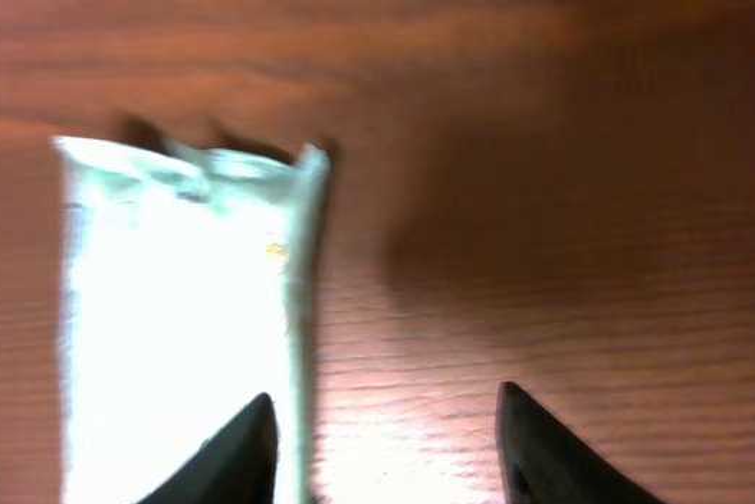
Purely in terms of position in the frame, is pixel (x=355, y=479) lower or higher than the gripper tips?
Lower.

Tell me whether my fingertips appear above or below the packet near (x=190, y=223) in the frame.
Below.

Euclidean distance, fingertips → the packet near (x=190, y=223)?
Roughly 10.4 centimeters.

